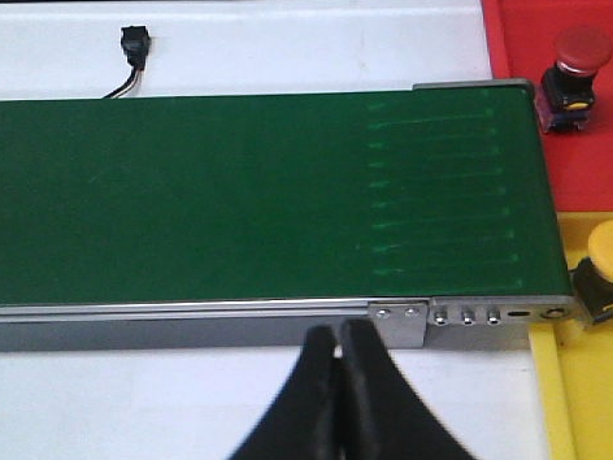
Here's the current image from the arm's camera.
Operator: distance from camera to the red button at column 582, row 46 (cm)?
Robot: 42.2 cm.
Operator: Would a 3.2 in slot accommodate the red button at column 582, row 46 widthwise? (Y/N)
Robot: Y.
